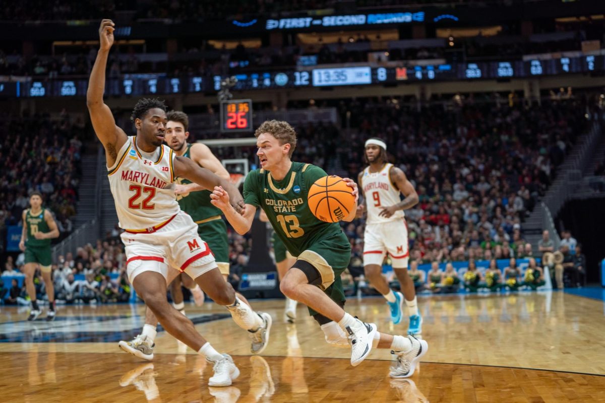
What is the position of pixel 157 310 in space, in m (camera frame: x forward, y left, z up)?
(5.15, 1.15, -0.86)

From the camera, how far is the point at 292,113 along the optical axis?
30.8 metres

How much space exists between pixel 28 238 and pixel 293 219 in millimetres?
8285

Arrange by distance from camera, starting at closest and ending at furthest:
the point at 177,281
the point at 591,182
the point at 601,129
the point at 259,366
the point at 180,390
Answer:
1. the point at 180,390
2. the point at 259,366
3. the point at 177,281
4. the point at 591,182
5. the point at 601,129

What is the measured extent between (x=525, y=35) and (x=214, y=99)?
658 inches

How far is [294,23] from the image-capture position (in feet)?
109

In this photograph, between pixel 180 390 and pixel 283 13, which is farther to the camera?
pixel 283 13

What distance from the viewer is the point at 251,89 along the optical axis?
30406 millimetres

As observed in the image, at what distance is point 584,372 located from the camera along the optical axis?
5.18 meters

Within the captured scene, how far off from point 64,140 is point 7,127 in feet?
10.6

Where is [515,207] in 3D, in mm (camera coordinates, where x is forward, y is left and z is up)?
(22469, -7333, -217)

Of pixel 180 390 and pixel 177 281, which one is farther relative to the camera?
pixel 177 281

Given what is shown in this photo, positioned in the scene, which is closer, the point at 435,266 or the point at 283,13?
the point at 435,266

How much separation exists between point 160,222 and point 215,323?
17.7 feet

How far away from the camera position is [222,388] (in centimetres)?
500

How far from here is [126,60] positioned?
109ft

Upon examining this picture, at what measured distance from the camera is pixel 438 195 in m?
23.5

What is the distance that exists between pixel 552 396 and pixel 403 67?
2677 cm

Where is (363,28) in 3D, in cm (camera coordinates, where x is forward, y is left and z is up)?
(3394, -319, 903)

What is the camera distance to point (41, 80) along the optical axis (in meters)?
31.1

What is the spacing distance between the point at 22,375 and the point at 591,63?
28339mm

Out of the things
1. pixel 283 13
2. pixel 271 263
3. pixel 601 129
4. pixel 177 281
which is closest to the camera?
pixel 177 281

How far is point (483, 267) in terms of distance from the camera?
59.1 feet
